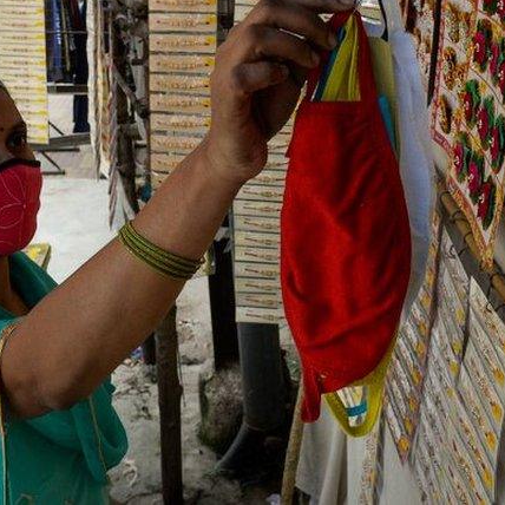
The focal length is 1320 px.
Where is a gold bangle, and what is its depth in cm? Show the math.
Pixel: (157, 255)
Opposite edges: (118, 233), (192, 275)
Size in the image = √((192 − 118)² + (275 − 233)²) = 85 px
Physical size ≈ 7.6 cm
Distance from the camera = focal length × physical size / size in the image = 1320 × 7.6 / 85 = 118.0 cm
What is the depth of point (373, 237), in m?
1.355
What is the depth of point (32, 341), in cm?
121.3
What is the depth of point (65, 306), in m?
1.190
